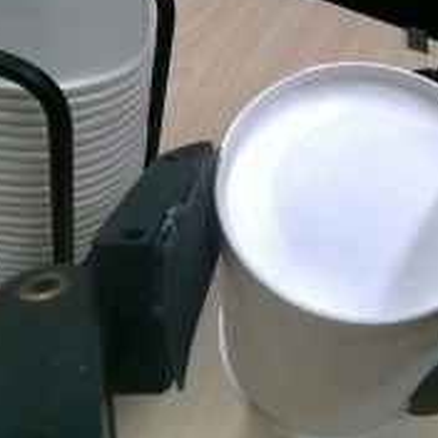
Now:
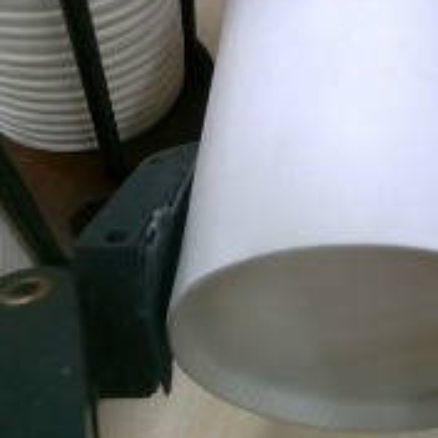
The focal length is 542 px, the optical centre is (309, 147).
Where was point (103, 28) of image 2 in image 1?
[80, 200]
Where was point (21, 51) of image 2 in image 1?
[6, 214]
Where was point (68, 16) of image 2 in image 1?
[55, 200]
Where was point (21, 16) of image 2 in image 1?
[13, 189]
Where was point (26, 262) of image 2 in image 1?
out of view
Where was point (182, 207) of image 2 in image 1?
on the gripper
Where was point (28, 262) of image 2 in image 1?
out of view
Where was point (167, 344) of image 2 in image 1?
on the gripper
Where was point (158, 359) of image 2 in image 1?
on the gripper
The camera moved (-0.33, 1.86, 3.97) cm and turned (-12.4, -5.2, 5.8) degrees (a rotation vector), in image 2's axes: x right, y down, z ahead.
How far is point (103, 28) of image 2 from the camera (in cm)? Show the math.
Same point in image 1: (80, 200)
Lens distortion: small
Corrected for the turn = (80, 200) rotated by (12.4, 5.2, -5.8) degrees = (137, 102)
Shift in y = 102 - 28 = 74 px
Pixels from centre = 102 - 147 = -45 px
Depth = (focal length × move down - pixels from centre × move ahead) / shift = (542 × 1.86 - (-45) × 3.97) / 74 = (1008.12 - (-178.65)) / 74 = 1186.77 / 74 = 16.0 cm
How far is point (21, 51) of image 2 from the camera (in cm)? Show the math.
Same point in image 1: (6, 214)
Lens distortion: small
Corrected for the turn = (6, 214) rotated by (12.4, 5.2, -5.8) degrees = (72, 122)
Shift in y = 122 - 51 = 71 px
Pixels from centre = 122 - 147 = -25 px
Depth = (focal length × move down - pixels from centre × move ahead) / shift = (542 × 1.86 - (-25) × 3.97) / 71 = (1008.12 - (-99.25)) / 71 = 1107.37 / 71 = 15.6 cm
